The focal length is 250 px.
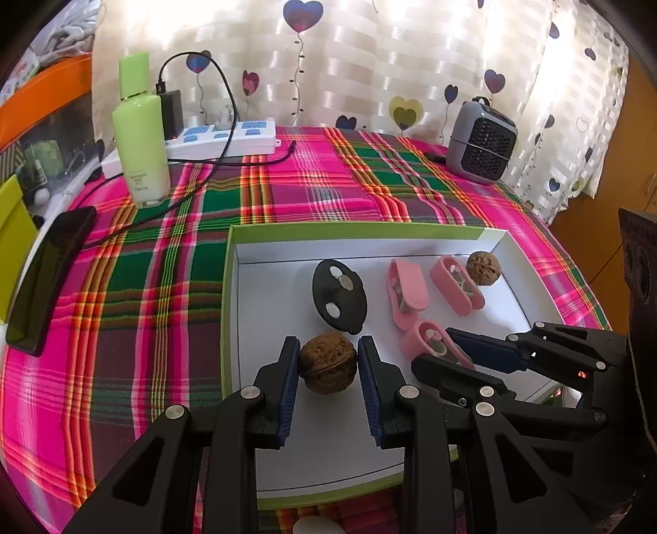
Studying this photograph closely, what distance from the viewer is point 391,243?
0.595 feet

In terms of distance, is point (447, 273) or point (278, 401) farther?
point (447, 273)

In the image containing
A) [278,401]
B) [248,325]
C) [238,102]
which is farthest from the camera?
[238,102]

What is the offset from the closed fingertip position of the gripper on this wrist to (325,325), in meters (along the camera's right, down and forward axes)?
(-0.001, -0.007, 0.020)

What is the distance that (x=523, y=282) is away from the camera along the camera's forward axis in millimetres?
182

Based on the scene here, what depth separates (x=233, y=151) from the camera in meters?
0.269

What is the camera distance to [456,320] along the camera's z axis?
0.549 ft

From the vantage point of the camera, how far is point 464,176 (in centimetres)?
34.3

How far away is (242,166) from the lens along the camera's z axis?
0.245 metres

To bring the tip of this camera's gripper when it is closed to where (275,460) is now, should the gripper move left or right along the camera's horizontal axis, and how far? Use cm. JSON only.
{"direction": "left", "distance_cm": 2.6}

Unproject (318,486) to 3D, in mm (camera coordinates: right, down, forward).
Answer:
(-5, 100, 93)

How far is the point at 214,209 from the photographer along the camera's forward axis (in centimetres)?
20.4

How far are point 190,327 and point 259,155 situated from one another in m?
0.238

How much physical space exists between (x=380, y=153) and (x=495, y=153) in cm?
19.2

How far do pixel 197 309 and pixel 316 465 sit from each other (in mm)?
114

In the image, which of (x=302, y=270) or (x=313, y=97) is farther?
(x=313, y=97)

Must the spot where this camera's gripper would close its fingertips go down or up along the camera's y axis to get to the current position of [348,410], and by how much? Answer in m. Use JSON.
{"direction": "down", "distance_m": 0.034}

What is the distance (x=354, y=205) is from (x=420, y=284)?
0.111 metres

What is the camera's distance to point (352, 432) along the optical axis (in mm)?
113

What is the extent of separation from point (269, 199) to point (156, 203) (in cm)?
11.7

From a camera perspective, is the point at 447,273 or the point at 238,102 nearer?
the point at 447,273

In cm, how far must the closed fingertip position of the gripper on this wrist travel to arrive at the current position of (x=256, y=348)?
4.0

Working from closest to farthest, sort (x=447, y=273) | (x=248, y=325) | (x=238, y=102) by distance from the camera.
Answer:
(x=248, y=325), (x=447, y=273), (x=238, y=102)

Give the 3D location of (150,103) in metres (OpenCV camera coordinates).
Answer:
(-0.149, -0.148, 0.134)

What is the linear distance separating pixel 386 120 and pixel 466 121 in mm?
199

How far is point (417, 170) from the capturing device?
0.325m

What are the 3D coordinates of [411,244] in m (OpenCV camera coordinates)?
(0.064, -0.027, 0.186)
